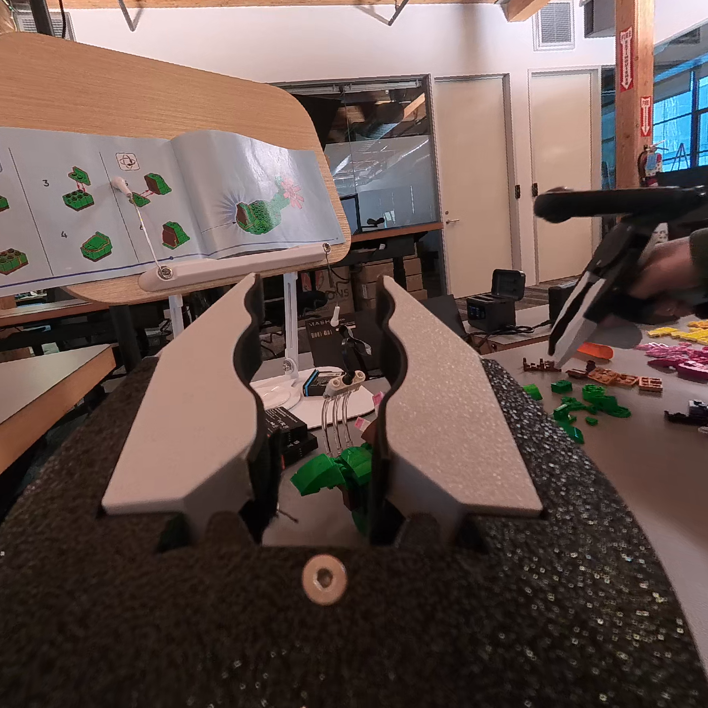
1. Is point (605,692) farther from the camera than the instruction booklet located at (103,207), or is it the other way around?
The instruction booklet located at (103,207) is farther.
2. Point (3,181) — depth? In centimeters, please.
About 24.0 centimeters.
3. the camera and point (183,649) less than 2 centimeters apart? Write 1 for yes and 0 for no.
0
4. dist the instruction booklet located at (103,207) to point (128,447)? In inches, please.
The distance is about 11.9 inches.
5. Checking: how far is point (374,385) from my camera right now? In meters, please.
It's roughly 0.455 meters from the lens.
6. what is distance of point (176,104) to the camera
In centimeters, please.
Roughly 33.9 centimeters from the viewpoint.
